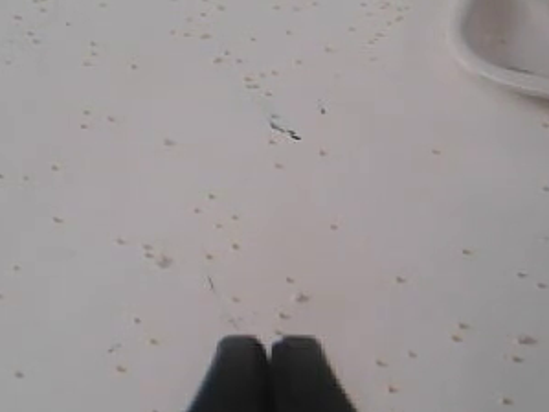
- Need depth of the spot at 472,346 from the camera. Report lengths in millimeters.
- 264mm.
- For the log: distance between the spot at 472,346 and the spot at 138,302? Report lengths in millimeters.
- 101mm.
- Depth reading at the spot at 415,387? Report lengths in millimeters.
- 257mm.
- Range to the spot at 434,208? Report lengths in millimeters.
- 298mm.
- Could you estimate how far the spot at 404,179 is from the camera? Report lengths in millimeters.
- 307mm.
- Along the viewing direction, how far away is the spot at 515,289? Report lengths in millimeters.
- 275mm.
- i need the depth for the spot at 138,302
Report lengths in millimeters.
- 282mm.
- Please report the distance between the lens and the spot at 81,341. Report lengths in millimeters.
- 274mm.
